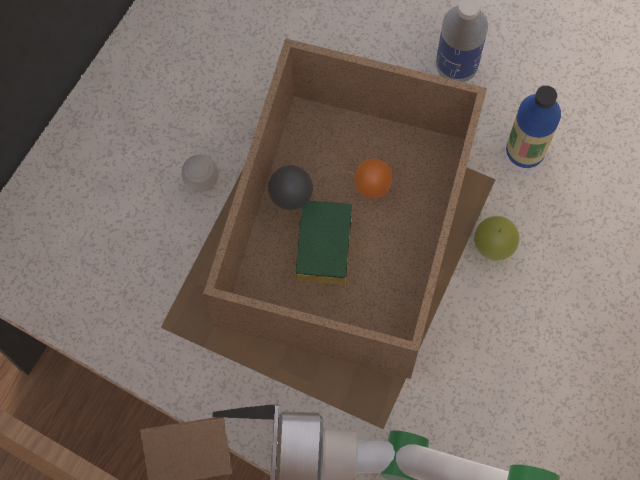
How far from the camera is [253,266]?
1.892 meters

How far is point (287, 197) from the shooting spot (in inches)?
72.16

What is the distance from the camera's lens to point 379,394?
6.007ft

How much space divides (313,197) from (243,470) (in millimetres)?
727

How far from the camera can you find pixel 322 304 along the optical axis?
187.2 cm

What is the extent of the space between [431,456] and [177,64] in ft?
2.540

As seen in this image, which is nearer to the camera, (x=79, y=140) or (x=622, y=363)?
(x=622, y=363)

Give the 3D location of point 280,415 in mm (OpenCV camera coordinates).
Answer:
(-53, 236, 1697)

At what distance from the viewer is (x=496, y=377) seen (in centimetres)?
184.0

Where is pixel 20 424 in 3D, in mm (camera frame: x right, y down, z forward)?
(-303, 187, 1276)

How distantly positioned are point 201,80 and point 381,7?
0.315 m

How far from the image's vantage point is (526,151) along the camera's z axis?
1885 mm

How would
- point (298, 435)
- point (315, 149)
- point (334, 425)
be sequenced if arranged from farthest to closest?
point (315, 149) → point (334, 425) → point (298, 435)

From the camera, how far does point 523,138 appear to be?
185.2 cm

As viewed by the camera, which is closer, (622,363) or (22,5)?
(22,5)

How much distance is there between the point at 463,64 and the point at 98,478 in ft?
3.118

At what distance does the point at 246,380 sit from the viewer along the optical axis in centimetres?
184.2
